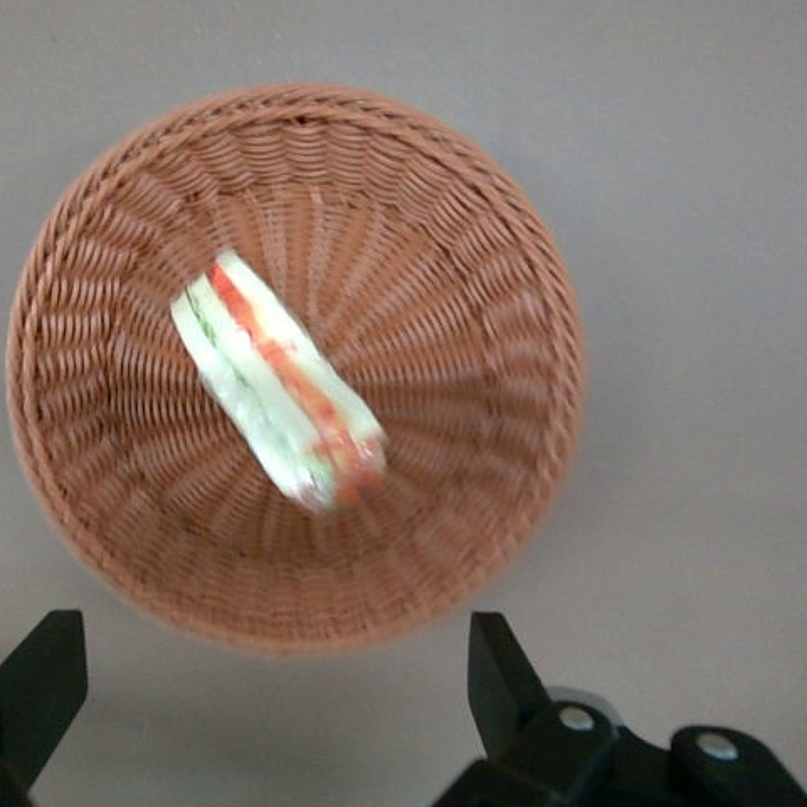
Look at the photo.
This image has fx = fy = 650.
how far forward must the claw go to be level with the sandwich located at 279,377
1. 27.1 cm
2. 19.0 cm
3. 13.3 cm
4. 38.8 cm
3
aim check on the sandwich located at 279,377, tolerance 1.9 cm
1. Yes
2. No
2
